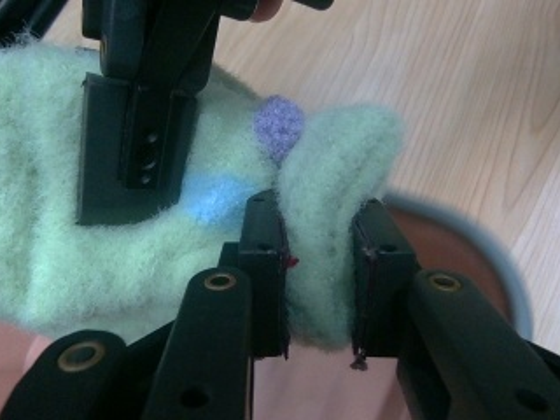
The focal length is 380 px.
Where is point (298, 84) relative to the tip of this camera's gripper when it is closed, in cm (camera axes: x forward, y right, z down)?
(16.5, 0.5, -9.9)

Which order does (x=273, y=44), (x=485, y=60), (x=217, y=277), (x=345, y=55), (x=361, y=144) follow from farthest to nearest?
1. (x=273, y=44)
2. (x=345, y=55)
3. (x=485, y=60)
4. (x=361, y=144)
5. (x=217, y=277)

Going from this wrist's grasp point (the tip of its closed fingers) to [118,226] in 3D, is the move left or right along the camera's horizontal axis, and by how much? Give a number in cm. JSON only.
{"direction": "left", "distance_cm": 5.6}

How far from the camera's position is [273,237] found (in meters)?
0.078

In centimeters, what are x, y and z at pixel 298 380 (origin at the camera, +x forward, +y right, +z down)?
(20.0, 1.0, 9.0)

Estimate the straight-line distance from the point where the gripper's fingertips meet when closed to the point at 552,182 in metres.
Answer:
0.164

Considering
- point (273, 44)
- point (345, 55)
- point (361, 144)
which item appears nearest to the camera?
point (361, 144)

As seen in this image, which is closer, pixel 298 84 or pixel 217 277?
pixel 217 277

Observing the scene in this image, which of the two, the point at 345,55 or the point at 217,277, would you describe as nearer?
the point at 217,277

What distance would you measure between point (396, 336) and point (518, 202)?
0.166 meters

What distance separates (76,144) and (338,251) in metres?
0.078

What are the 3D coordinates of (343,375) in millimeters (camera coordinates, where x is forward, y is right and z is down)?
(195, 33, 85)

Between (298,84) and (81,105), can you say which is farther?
(298,84)

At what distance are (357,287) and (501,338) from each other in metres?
0.031

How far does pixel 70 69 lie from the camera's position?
3.99 inches

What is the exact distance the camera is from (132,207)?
9.4cm

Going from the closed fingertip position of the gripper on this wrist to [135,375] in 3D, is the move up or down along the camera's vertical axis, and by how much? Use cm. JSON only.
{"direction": "down", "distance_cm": 1.8}

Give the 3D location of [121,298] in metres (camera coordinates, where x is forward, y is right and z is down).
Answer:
(0.113, -0.047, 0.026)

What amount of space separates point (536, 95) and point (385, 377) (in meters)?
0.181

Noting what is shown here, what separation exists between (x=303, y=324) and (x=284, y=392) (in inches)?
5.20

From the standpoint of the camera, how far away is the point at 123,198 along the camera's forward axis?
0.317ft

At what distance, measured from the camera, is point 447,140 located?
0.229 metres

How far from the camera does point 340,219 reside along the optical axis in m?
0.089

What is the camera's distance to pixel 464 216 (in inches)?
8.27

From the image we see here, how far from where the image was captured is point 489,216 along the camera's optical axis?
0.677 feet

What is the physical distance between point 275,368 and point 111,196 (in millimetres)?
144

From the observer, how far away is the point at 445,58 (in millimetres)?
249
